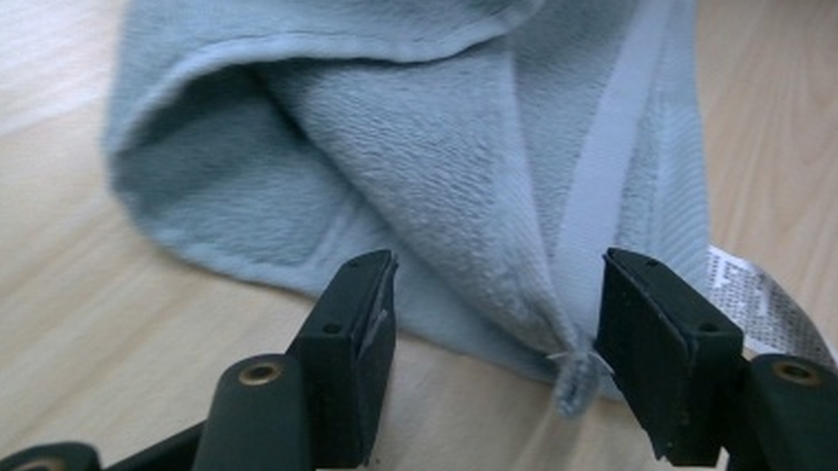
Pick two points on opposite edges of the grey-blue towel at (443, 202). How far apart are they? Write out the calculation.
Actual size ~ 15.3 cm
Edges: (122, 202), (706, 202)
Size in pixels = 706 - 122 = 584 px
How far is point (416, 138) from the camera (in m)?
0.099
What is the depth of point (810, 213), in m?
0.172
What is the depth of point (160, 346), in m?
0.109
